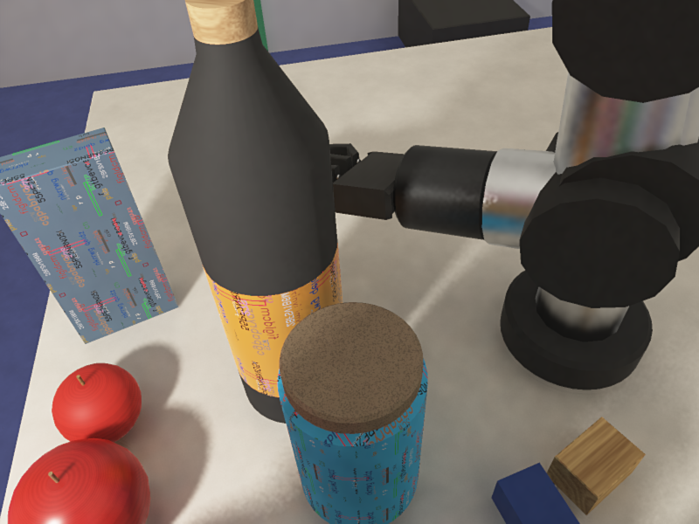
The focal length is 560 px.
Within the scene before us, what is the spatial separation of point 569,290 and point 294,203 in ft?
0.63

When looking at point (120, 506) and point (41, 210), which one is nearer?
point (120, 506)

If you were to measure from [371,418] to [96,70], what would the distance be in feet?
8.36

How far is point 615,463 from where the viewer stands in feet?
1.24

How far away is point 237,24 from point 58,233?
260 millimetres

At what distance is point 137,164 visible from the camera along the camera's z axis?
69.9 centimetres

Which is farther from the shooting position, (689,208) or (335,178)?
(335,178)

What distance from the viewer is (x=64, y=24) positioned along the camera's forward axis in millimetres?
2251

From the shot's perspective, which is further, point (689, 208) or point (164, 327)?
point (164, 327)

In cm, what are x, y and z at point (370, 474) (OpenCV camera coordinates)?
(1.2, 12.0, 31.7)

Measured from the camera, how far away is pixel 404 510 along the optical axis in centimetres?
39.4

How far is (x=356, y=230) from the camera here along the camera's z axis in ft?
1.96

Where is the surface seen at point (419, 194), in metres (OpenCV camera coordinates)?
(0.050, -0.048, 0.396)

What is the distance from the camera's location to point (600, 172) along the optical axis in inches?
12.67

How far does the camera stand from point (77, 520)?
1.083 feet

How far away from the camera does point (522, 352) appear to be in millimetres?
458

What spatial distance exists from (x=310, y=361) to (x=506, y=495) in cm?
17.2
